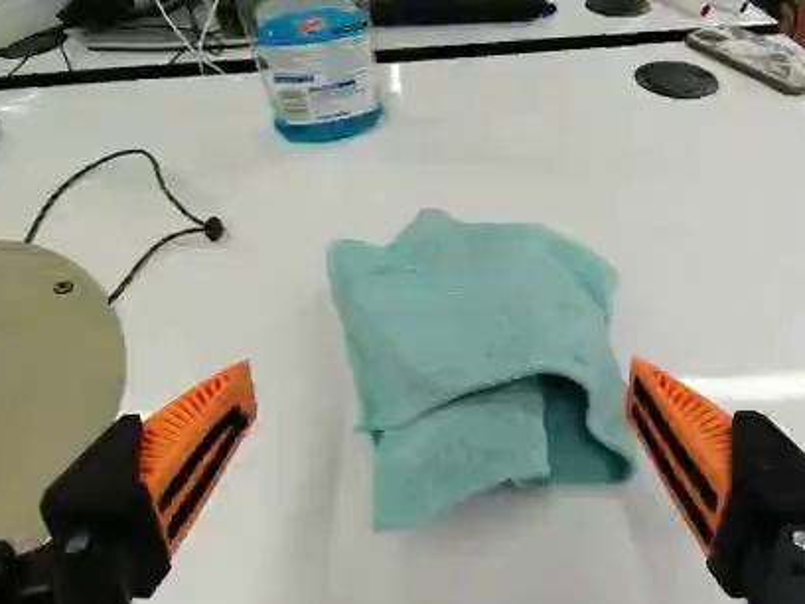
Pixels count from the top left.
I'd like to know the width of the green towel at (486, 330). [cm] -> About 12.9 centimetres.
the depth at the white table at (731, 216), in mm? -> About 379 millimetres.
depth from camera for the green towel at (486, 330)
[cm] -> About 22.1 centimetres.
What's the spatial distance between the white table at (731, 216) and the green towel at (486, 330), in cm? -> About 27.7 centimetres.
